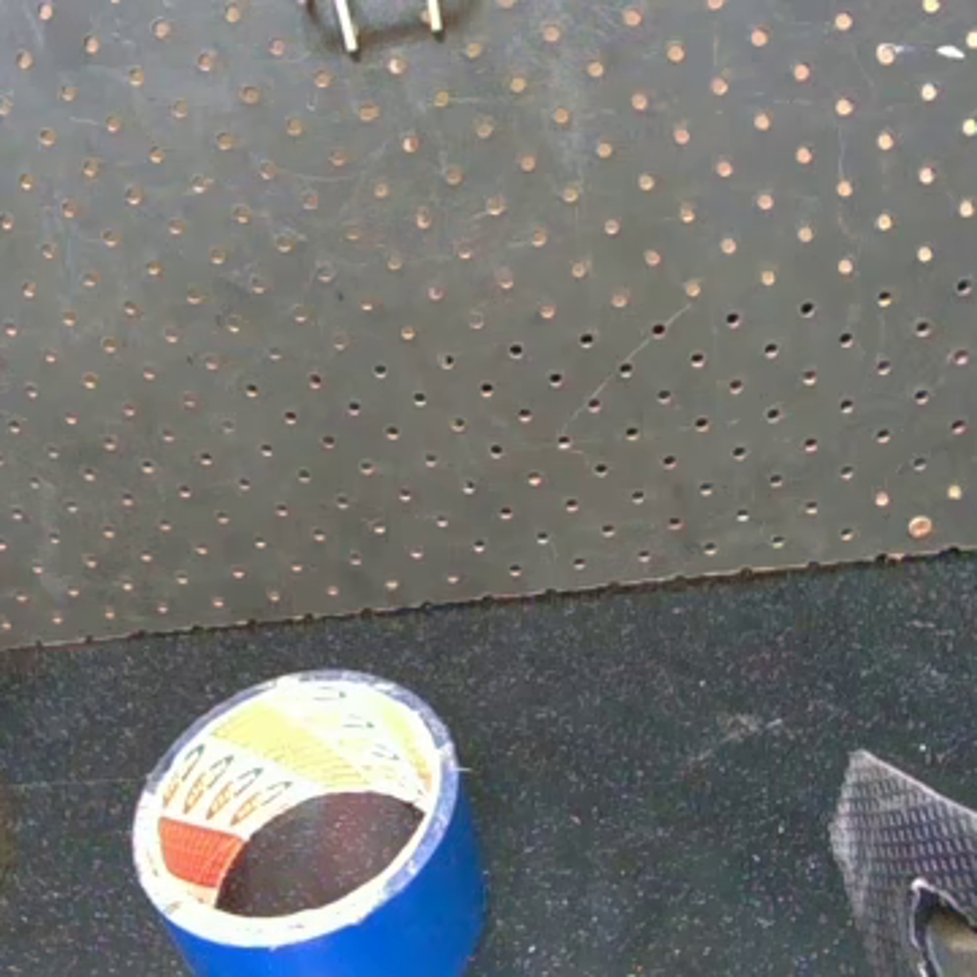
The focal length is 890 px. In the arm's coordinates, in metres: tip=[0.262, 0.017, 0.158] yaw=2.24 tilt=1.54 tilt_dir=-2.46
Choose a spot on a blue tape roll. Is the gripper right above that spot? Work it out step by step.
Blue tape roll: at (400, 926)
Spot straight below the gripper: below the picture
Error right in the picture ≈ -0.028 m
Error up in the picture ≈ 0.059 m
Picture right, in the arm's axes = (cos(yaw), sin(yaw)) = (cos(2.24), sin(2.24)) = (-0.620, 0.784)
Picture up, in the arm's axes = (-sin(yaw), cos(yaw)) = (-0.784, -0.620)
Move = error right × picture right + error up × picture up = -0.028 × (-0.620, 0.784) + 0.059 × (-0.784, -0.620) = (-0.029, -0.059) m
Target = tip + move = (0.262, 0.017) + (-0.029, -0.059) = (0.233, -0.042) m
Distance to move = √((-0.029)² + (-0.059)²) = 0.066 m
Lined up (within 0.02 m)? 0.066 ≥ 0.02, so no
